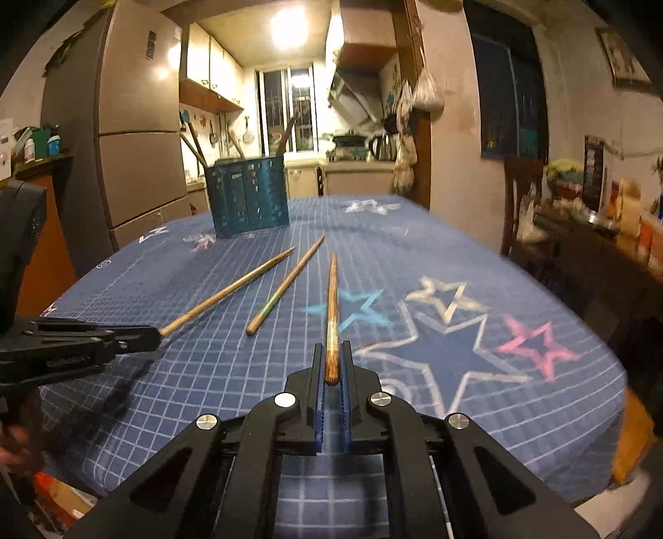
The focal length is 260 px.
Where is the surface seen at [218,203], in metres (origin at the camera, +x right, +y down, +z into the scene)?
(-0.202, -0.142, 0.413)

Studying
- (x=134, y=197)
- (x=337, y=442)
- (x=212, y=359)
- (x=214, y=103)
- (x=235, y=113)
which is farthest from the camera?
(x=235, y=113)

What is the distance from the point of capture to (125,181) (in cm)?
65.3

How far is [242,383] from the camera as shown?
0.148 m

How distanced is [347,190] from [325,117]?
2101 millimetres

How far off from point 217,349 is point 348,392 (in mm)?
129

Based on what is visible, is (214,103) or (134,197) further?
(214,103)

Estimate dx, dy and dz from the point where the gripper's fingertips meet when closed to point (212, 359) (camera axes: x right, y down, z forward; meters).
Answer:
(-0.088, 0.020, 0.038)

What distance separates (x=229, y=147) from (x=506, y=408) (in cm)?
361.4

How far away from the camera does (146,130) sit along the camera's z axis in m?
0.703

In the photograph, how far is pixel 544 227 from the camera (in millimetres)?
607

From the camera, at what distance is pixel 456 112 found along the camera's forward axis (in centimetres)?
107.1

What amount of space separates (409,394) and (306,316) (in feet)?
0.355

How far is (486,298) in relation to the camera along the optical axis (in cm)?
21.0

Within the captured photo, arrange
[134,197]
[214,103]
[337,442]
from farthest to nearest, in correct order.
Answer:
1. [214,103]
2. [134,197]
3. [337,442]

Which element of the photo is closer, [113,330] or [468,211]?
[113,330]

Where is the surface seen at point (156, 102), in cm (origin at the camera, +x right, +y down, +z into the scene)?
(-76.7, -79.6, 70.8)

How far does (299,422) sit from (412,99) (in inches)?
56.38

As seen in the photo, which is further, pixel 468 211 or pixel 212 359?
pixel 468 211

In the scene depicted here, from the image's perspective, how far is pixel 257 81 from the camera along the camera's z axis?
8.386ft

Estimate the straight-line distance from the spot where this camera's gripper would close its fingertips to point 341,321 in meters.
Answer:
0.073

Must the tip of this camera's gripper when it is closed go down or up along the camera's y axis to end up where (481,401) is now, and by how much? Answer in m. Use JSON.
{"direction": "down", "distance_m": 0.033}

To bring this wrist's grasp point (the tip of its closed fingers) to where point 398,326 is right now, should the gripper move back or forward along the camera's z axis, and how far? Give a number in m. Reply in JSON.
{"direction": "forward", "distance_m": 0.060}

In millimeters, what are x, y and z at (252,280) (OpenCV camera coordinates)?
(-87, -2, 278)

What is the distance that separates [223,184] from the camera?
396 millimetres

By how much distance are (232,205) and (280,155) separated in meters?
0.124

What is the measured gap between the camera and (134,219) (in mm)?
730
